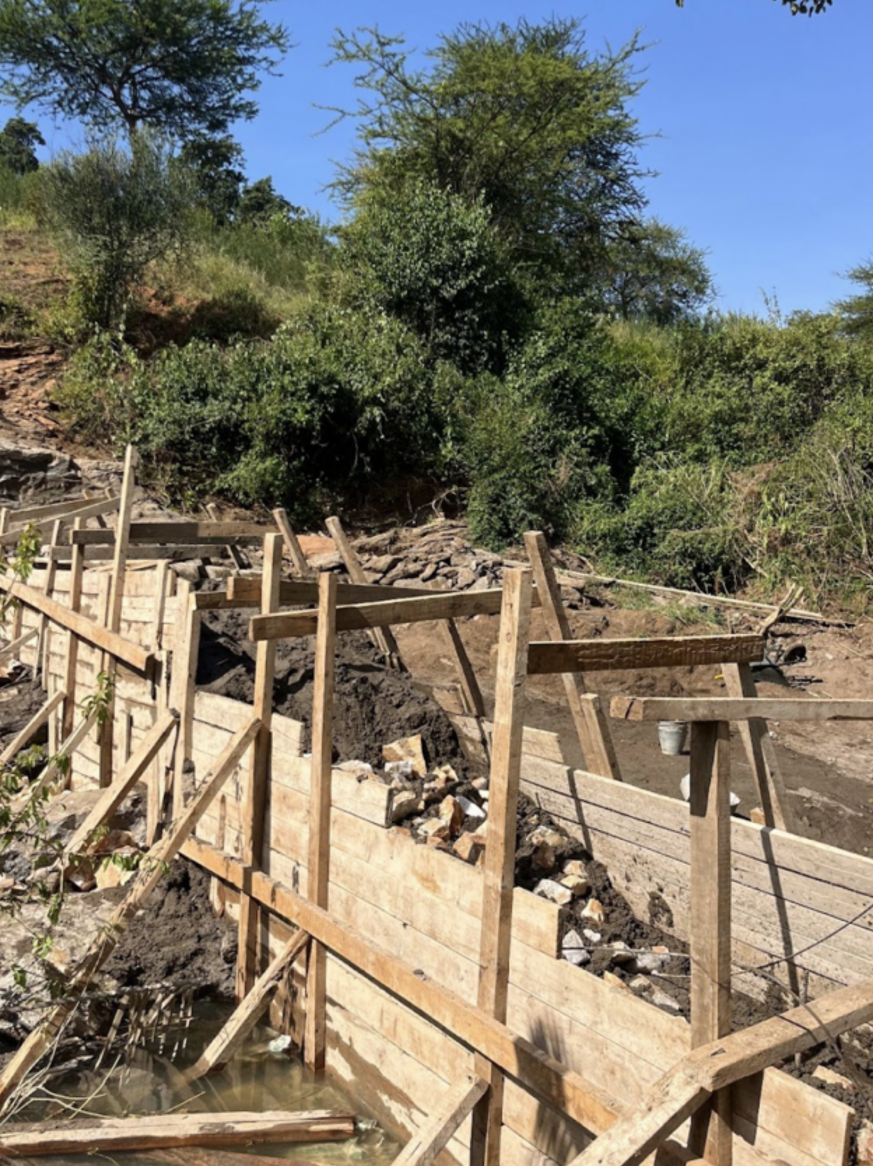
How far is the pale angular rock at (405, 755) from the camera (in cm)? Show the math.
Edge pixels: (382, 755), (425, 755)
Real size ≈ 27.2 cm
Size in the image = 425 − 382 = 43 px
Focal length ≈ 1050 px
Distance = focal length × real size ÷ size in the image = 1050 × 27.2 ÷ 43 = 664.2 cm
